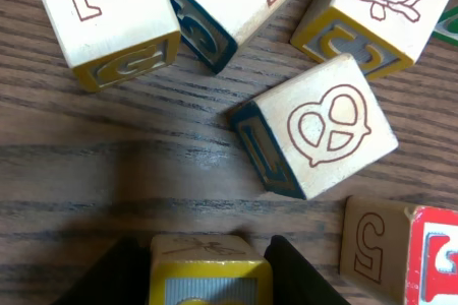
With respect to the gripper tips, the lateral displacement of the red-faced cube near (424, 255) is 6.1 centimetres to the right.
